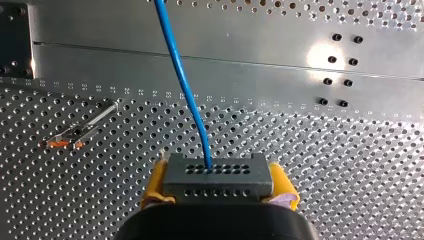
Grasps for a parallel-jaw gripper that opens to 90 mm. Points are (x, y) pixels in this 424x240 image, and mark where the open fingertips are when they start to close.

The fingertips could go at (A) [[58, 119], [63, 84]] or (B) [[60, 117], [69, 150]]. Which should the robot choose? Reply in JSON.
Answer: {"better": "B", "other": "misses"}

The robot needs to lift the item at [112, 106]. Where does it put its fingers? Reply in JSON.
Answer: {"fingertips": [[72, 148], [79, 119]]}

